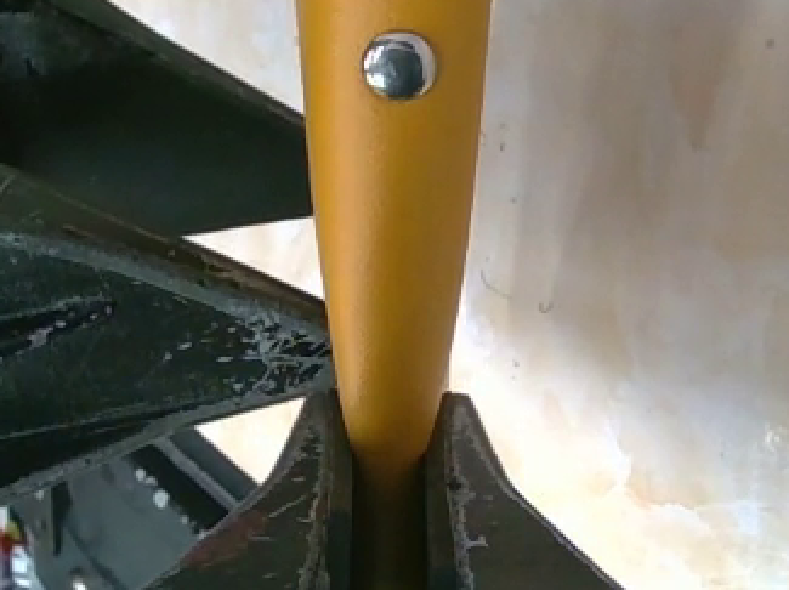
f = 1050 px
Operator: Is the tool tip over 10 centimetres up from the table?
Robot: No
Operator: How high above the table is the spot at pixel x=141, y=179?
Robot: ~6.7 centimetres
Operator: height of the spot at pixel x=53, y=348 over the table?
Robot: ~9.6 centimetres
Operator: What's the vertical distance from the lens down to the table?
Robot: ~13.9 centimetres
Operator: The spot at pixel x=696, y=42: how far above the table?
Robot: ~0.0 centimetres
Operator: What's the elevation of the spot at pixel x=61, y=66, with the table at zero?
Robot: ~8.0 centimetres
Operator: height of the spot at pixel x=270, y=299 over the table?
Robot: ~7.1 centimetres
